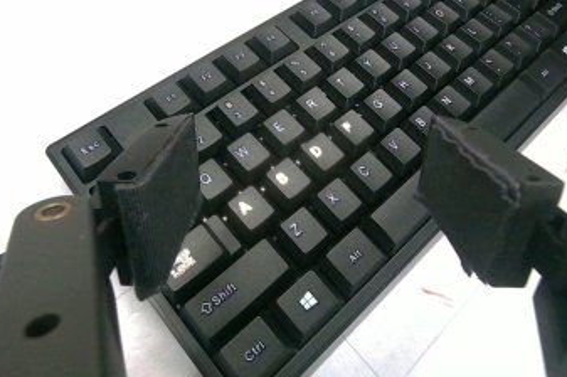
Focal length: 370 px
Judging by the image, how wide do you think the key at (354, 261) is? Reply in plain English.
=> It measures about 1.9 cm.
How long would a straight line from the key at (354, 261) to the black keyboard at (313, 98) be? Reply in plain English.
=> My estimate is 7.2 cm.
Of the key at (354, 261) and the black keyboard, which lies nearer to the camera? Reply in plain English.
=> the key
